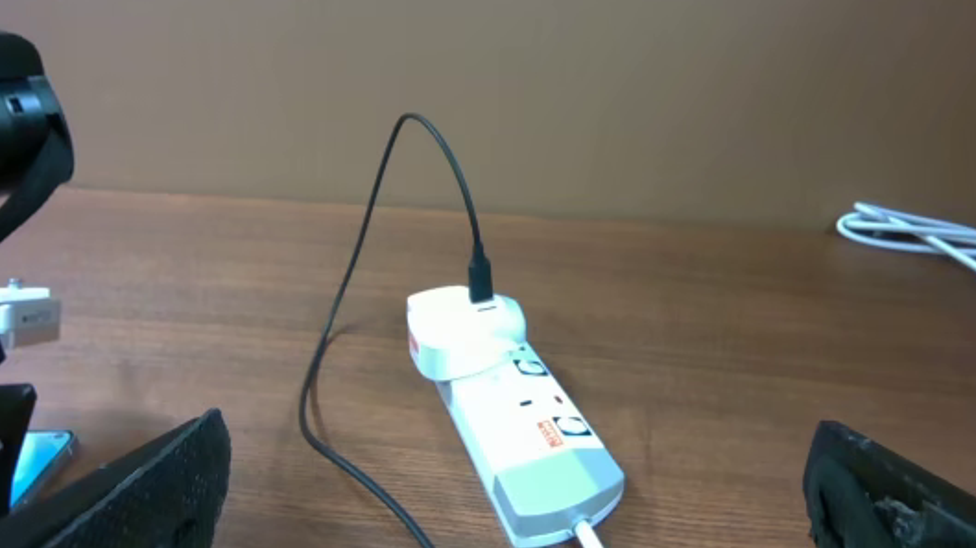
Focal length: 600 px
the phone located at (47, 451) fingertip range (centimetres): 34.3
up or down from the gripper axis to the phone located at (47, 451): down
